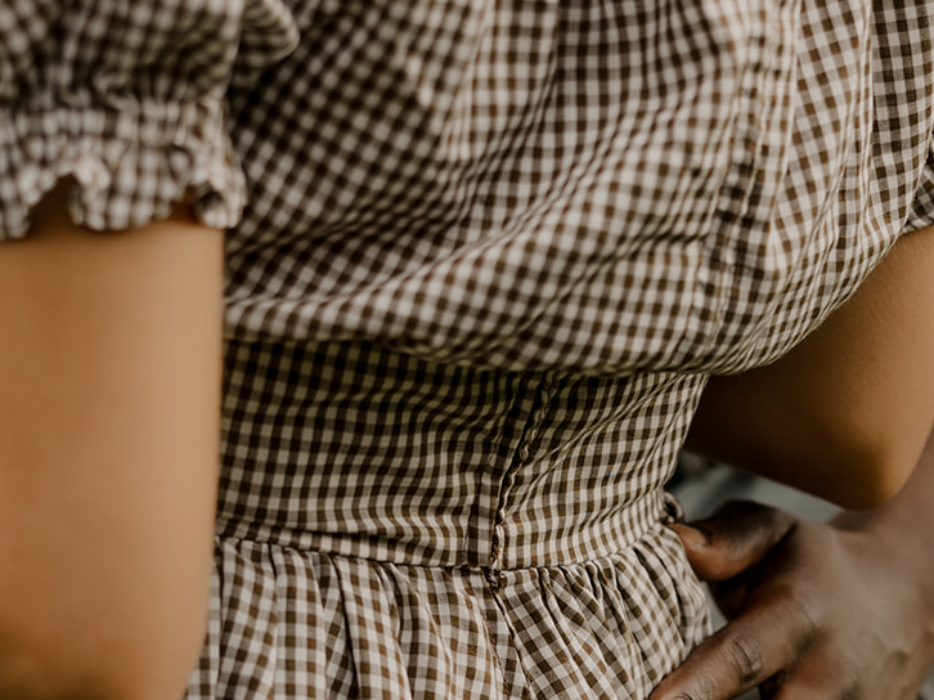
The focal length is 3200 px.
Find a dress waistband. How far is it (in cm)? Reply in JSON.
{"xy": [444, 457], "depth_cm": 122.7}
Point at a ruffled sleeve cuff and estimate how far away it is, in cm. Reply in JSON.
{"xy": [41, 158], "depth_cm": 101.2}
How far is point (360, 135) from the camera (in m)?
1.109
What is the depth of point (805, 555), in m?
1.487
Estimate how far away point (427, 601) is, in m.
1.231
